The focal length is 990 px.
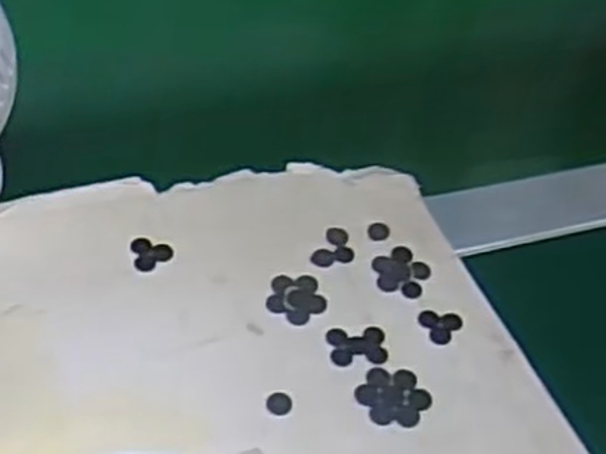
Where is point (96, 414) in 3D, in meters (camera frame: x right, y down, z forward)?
(-0.081, 0.074, 0.383)

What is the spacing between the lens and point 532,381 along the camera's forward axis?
1.369 feet

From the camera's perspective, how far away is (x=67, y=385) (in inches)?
15.39

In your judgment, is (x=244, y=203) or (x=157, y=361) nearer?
(x=157, y=361)

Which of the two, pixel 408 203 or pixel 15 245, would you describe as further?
pixel 408 203

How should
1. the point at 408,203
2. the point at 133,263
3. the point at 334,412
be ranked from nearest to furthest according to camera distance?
the point at 334,412 → the point at 133,263 → the point at 408,203

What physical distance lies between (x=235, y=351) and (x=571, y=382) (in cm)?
40.6

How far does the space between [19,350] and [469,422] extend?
7.34 inches

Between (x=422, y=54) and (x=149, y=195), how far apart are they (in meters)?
0.617

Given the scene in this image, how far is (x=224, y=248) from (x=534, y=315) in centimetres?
38.6

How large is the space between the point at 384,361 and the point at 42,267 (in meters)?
0.154

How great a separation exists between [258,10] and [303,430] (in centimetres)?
130.0

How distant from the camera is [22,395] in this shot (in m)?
0.385

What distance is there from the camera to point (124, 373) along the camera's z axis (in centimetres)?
39.8

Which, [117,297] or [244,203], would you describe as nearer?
[117,297]

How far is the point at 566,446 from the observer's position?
1.301 feet

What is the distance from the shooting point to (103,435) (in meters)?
0.376

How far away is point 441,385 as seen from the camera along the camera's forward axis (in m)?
0.412

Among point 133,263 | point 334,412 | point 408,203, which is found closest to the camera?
point 334,412

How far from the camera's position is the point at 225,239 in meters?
0.453

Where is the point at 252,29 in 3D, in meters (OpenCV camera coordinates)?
(-0.082, -0.318, 1.626)

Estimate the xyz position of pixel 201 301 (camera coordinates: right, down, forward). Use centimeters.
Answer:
(-4.4, 3.3, 42.8)

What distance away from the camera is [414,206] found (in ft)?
1.574
